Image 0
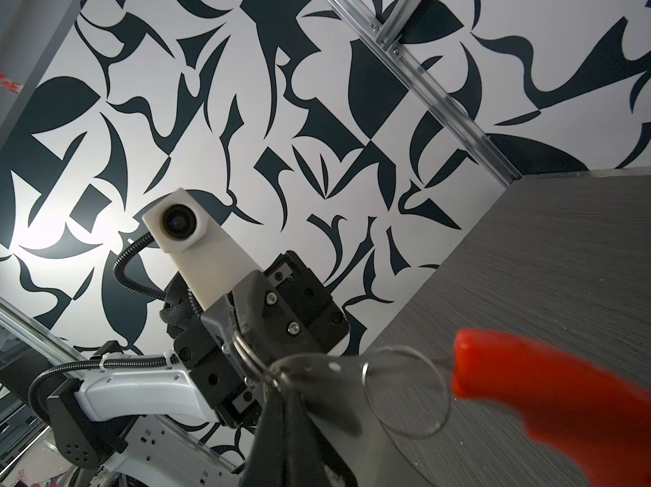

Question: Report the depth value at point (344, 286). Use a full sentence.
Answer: Looking through the camera, point (344, 286) is about 71.5cm away.

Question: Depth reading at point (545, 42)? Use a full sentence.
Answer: From where the picture was taken, point (545, 42) is about 43.2cm away.

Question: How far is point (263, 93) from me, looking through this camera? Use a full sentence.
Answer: Looking through the camera, point (263, 93) is about 60.5cm away.

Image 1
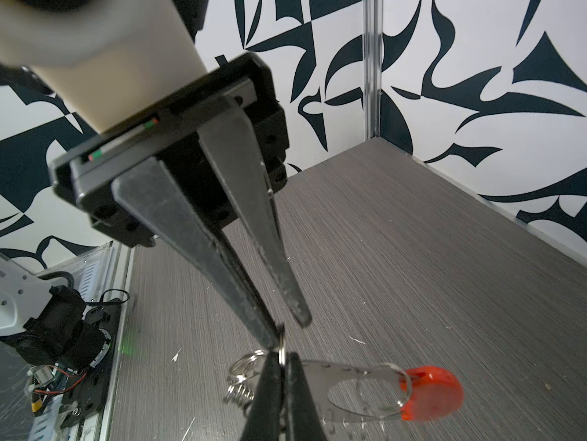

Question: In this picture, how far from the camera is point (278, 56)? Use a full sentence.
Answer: In camera coordinates, point (278, 56) has a depth of 57.2cm.

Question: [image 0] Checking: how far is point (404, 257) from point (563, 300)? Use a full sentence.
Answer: The real-world distance between point (404, 257) and point (563, 300) is approximately 33.9cm.

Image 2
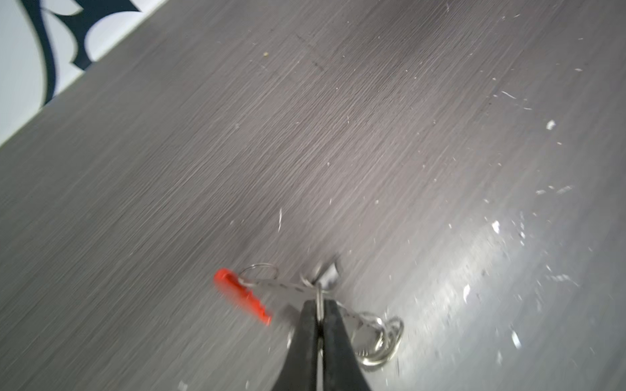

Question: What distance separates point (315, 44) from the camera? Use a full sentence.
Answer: Relative to the camera, point (315, 44) sits at a depth of 29.4cm.

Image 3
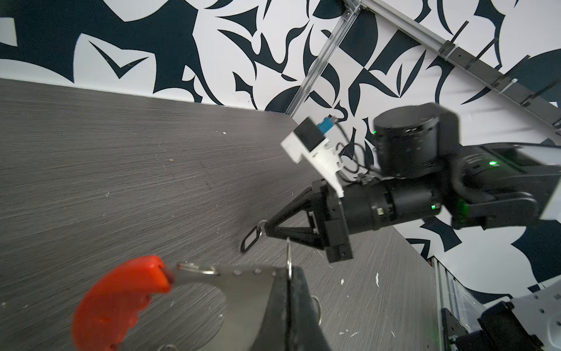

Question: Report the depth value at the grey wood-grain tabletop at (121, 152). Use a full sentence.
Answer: The scene depth at the grey wood-grain tabletop at (121, 152) is 29.0cm.

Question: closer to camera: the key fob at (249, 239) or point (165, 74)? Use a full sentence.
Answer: Out of the key fob at (249, 239) and point (165, 74), closest to the camera is the key fob at (249, 239).

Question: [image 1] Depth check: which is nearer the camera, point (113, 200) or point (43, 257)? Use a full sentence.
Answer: Of point (113, 200) and point (43, 257), nearest the camera position is point (113, 200).

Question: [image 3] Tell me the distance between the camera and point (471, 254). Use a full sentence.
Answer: The scene depth at point (471, 254) is 60.4cm.

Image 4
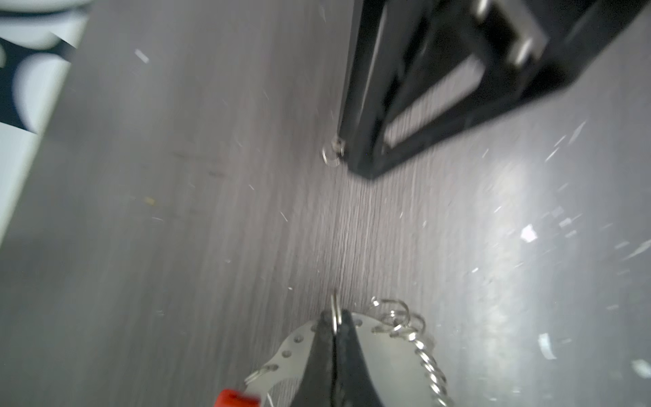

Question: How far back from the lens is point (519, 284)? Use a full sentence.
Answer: From where the picture was taken, point (519, 284) is about 17.8cm away.

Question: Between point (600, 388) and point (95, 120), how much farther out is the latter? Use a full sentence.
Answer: Along the viewing axis, point (95, 120) lies beyond point (600, 388) by 9.8cm.

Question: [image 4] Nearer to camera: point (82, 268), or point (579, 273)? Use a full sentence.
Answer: Of point (82, 268) and point (579, 273), nearest the camera position is point (579, 273).

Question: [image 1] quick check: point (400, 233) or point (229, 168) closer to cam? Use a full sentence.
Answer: When point (400, 233) and point (229, 168) are compared by distance to the camera, the closer is point (229, 168).

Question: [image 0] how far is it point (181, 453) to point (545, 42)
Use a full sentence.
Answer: The actual distance between point (181, 453) and point (545, 42) is close to 75.3cm.

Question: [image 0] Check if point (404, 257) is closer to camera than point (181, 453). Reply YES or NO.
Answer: NO

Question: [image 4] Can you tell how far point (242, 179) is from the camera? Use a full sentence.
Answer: The distance from the camera to point (242, 179) comes out to 22.2cm.

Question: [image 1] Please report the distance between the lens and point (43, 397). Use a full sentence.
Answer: The estimated depth of point (43, 397) from the camera is 37.0cm.

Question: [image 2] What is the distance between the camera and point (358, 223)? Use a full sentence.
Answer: The scene depth at point (358, 223) is 25.5cm.

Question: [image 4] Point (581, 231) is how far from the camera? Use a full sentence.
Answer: Relative to the camera, point (581, 231) sits at a depth of 17.9cm.

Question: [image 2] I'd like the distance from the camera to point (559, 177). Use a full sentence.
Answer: In camera coordinates, point (559, 177) has a depth of 24.8cm.

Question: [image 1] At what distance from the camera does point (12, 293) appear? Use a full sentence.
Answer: As far as I can tell, point (12, 293) is 30.3cm from the camera.

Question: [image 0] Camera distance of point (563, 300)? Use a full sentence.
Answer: Point (563, 300) sits 41.0cm from the camera.

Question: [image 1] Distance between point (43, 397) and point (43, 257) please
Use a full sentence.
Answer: The real-world distance between point (43, 397) and point (43, 257) is approximately 39.6cm.

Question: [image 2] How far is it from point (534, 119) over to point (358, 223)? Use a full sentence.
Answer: Going straight from point (534, 119) to point (358, 223) covers 24.4cm.

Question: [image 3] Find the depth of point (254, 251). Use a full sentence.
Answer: The range from the camera to point (254, 251) is 30.2cm.

